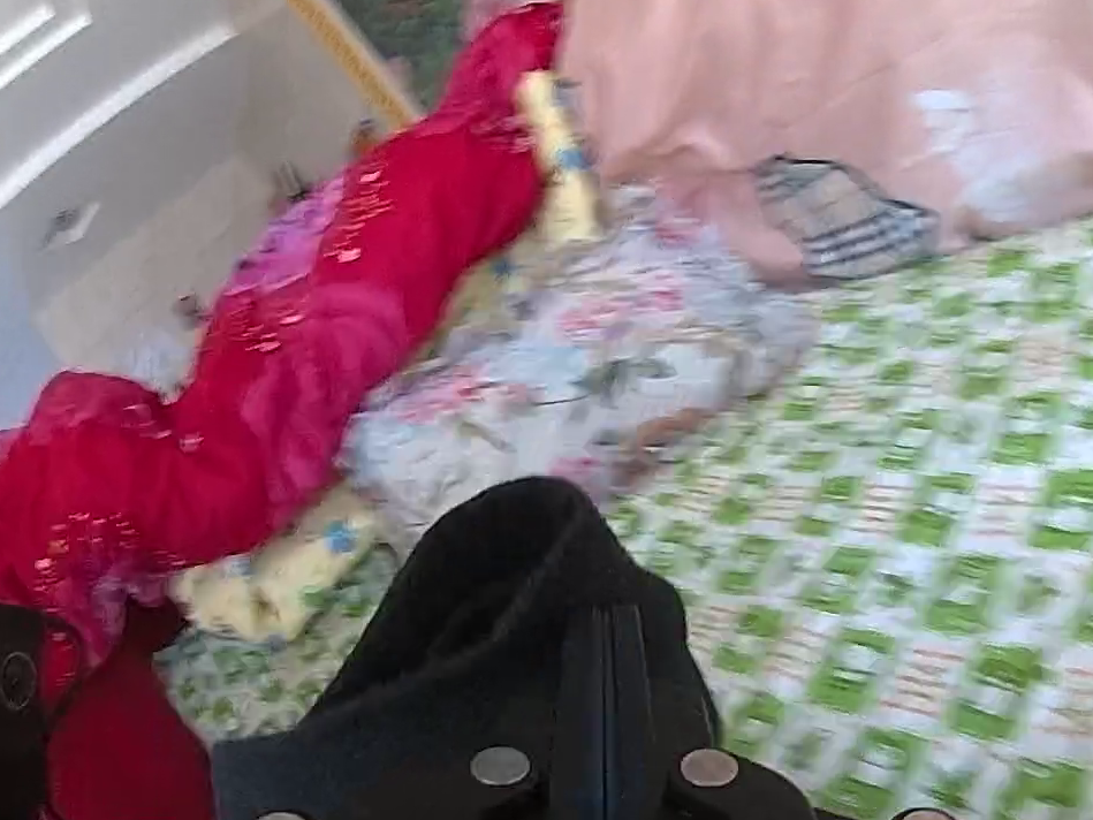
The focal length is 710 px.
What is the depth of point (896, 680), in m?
0.287
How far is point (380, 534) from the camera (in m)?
0.659
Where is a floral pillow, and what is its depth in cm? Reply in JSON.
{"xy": [654, 329], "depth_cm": 63.5}
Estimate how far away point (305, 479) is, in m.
0.597
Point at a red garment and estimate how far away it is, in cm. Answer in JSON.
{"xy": [71, 511], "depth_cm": 48.6}
